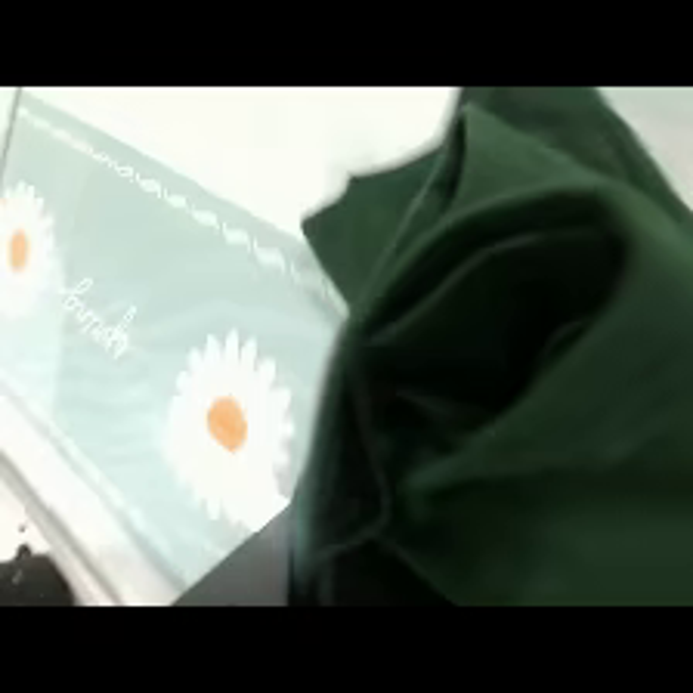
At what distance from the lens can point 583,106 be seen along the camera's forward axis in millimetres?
324

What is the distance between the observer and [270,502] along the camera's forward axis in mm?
468

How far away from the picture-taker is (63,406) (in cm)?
63.9

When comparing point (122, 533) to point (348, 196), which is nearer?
point (348, 196)

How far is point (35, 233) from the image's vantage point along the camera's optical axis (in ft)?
2.162

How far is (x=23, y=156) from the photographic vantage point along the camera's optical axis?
659mm

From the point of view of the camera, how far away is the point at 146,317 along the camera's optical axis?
55.1 cm

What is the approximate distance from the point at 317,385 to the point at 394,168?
0.134 meters

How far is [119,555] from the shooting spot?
0.591 meters

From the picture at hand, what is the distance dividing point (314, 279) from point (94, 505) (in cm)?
30.9

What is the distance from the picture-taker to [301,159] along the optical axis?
43.6 centimetres

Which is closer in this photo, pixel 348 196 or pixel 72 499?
pixel 348 196

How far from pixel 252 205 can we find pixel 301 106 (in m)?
0.070

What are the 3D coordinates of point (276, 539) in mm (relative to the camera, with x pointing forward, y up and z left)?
(166, -36, 6)

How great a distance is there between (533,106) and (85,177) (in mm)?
390

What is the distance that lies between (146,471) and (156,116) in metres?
0.271

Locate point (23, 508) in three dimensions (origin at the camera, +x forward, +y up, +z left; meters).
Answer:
(0.694, -0.121, 0.271)

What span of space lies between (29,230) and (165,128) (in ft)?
0.720

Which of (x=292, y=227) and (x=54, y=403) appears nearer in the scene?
(x=292, y=227)

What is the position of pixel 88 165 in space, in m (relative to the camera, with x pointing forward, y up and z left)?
(0.588, 0.182, 0.176)

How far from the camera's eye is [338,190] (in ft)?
1.370
